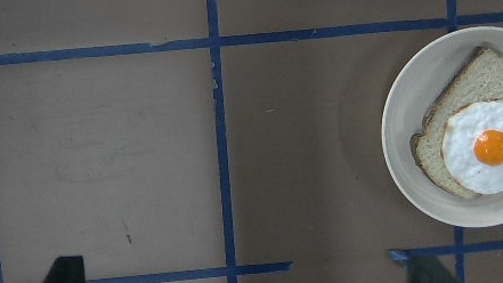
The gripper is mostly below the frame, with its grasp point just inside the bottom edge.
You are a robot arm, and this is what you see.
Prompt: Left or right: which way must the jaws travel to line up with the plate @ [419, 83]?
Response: Right.

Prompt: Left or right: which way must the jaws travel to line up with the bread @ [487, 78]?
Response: Right.

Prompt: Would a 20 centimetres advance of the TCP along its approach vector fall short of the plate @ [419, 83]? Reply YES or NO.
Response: YES.

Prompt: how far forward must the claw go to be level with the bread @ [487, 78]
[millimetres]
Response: Roughly 361 millimetres.

